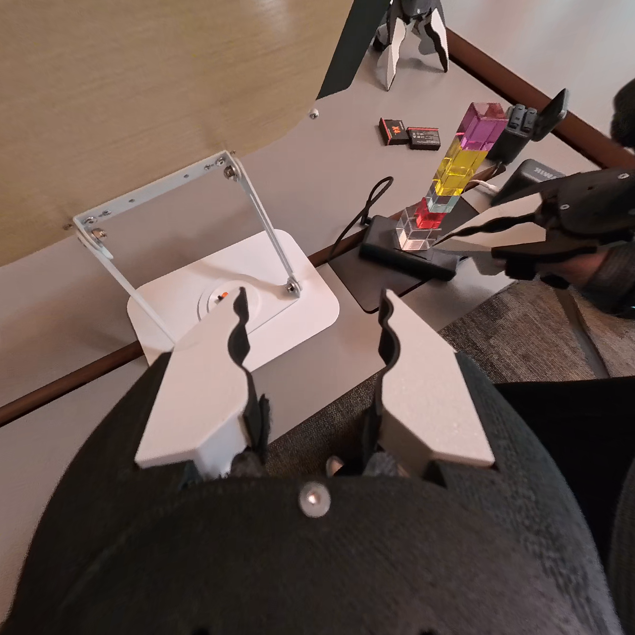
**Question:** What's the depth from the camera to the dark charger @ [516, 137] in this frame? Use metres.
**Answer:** 0.424 m

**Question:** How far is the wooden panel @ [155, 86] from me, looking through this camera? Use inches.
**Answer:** 6.1 in

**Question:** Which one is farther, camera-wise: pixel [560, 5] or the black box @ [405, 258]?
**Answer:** pixel [560, 5]

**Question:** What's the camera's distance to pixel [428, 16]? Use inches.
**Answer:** 20.1 in

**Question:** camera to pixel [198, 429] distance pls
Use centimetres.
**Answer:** 6.6 cm

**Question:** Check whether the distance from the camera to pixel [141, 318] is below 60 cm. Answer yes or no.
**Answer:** yes

